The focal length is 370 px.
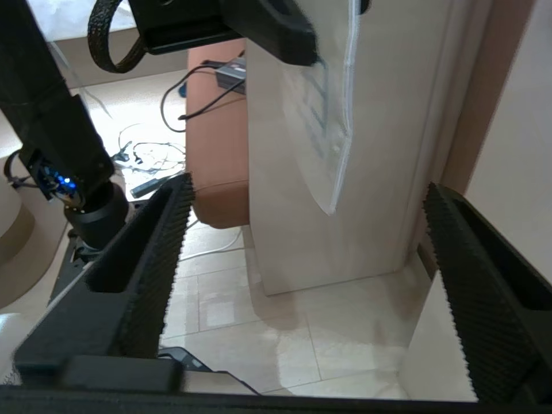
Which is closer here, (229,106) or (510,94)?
(510,94)

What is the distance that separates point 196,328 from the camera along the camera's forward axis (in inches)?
40.46

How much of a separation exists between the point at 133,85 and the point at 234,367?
153.8cm

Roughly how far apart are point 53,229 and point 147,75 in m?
1.019

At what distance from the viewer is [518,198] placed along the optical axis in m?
0.345

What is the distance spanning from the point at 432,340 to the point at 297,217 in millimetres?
380

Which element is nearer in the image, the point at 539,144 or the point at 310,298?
the point at 539,144

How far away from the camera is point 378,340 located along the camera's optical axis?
90.4cm

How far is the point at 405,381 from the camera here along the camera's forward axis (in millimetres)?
799

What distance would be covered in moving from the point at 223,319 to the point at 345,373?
14.21 inches

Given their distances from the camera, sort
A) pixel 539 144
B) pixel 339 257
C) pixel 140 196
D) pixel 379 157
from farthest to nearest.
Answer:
pixel 140 196
pixel 339 257
pixel 379 157
pixel 539 144

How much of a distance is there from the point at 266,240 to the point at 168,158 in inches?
29.61

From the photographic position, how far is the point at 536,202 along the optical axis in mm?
327

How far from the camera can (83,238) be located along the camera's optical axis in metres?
0.520

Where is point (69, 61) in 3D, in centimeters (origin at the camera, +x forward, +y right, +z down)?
(182.4, -102.1, -72.1)

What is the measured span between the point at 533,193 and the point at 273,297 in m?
0.812

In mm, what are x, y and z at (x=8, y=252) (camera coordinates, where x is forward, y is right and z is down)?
(1211, -880, 149)

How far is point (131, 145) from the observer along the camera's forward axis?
5.145 feet

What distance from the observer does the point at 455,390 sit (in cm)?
59.6

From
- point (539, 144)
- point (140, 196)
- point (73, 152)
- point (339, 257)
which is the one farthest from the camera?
point (140, 196)

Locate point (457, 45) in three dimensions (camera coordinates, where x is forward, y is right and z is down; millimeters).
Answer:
(639, 315, -280)

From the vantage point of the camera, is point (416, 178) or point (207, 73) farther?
point (207, 73)

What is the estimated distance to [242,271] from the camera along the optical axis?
3.702 ft
